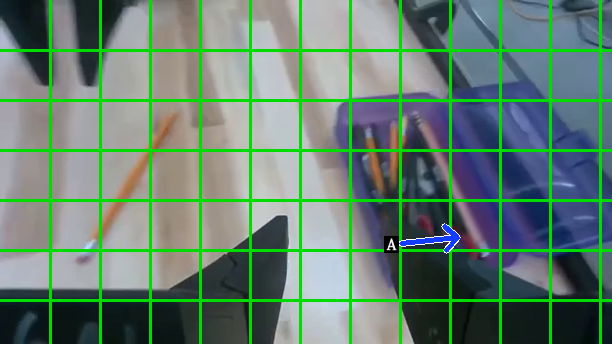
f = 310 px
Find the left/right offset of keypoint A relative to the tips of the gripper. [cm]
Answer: Close to 14.8 centimetres to the right.
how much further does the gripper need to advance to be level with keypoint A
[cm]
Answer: 18.9 centimetres from the fingertips.
